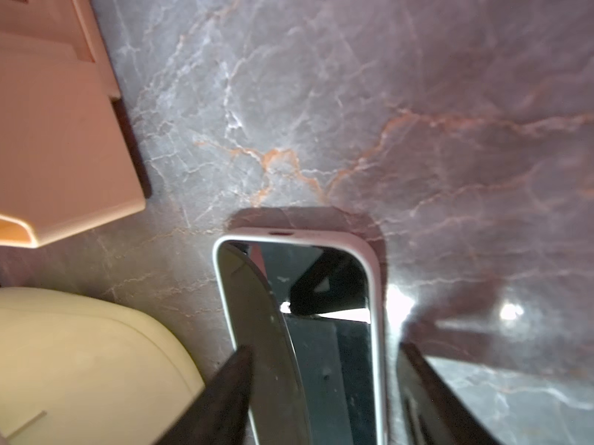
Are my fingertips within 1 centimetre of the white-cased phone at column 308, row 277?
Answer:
No.
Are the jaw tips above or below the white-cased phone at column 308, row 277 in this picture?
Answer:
Below.
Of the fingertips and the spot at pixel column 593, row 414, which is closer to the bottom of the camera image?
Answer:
The spot at pixel column 593, row 414.
